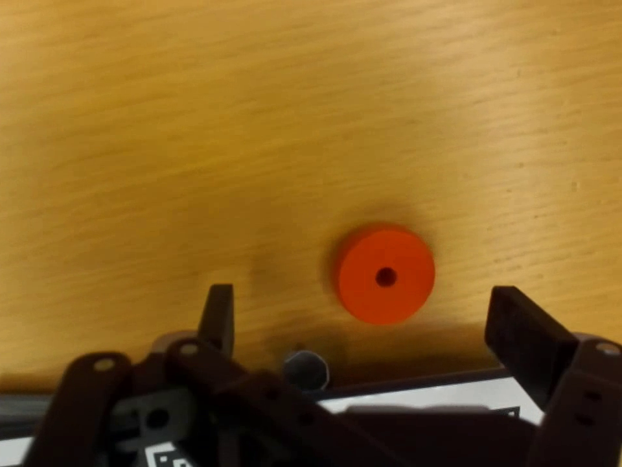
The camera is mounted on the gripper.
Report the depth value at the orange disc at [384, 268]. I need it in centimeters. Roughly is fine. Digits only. 18
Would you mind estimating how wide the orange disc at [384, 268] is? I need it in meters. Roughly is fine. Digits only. 0.04
